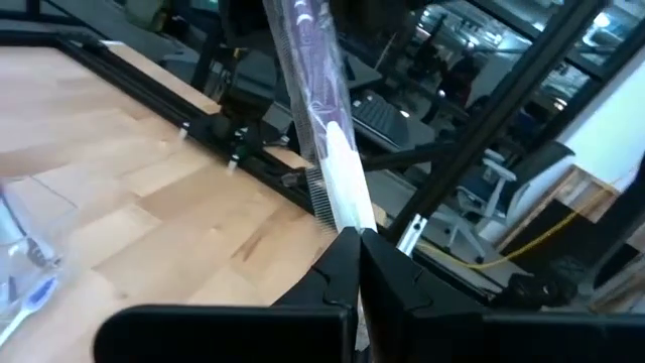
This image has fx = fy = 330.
Q: What's farther from the viewpoint: the purple handle located at (308, 82) or the spot at (29, 95)? Tell me briefly.
A: It's the spot at (29, 95).
Q: Checking: how far is the spot at (421, 259) from my camera right now? Tell me briefly.
A: The spot at (421, 259) sits about 615 millimeters away.
Q: How far from the camera would you say the spot at (607, 192) is? Tell me briefly.
A: Approximately 2690 millimeters.
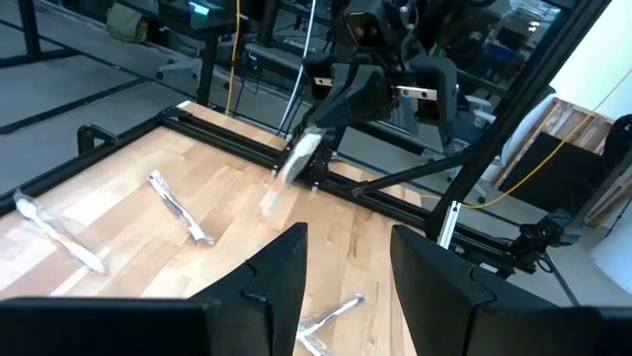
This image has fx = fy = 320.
Q: What's farther from the viewpoint: the spot at (169, 131) or the spot at (365, 111)? Tell me briefly.
A: It's the spot at (169, 131).
Q: Checking: how far is the spot at (35, 156) from my camera right now? Tell me briefly.
A: The spot at (35, 156) sits about 1736 millimeters away.
Q: How far from the camera would you say the spot at (326, 264) is? Tell me briefly.
A: Approximately 612 millimeters.
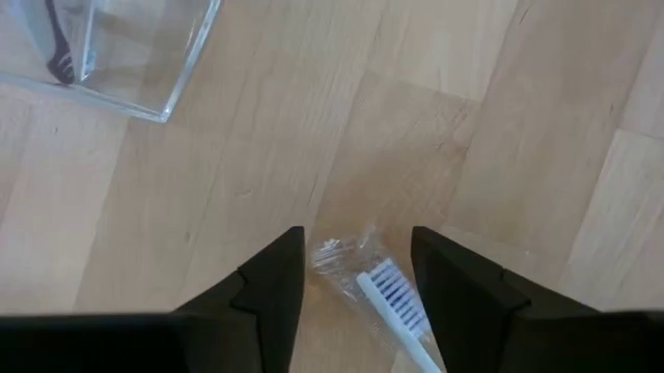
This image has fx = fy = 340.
Q: Checking: how far is the wrapped white brush located at (392, 295) from my camera right now? Tell me briefly.
A: The wrapped white brush located at (392, 295) sits about 124 millimeters away.
Q: How far from the camera would you say the spot at (294, 44) is? Tell me briefly.
A: Approximately 134 millimeters.
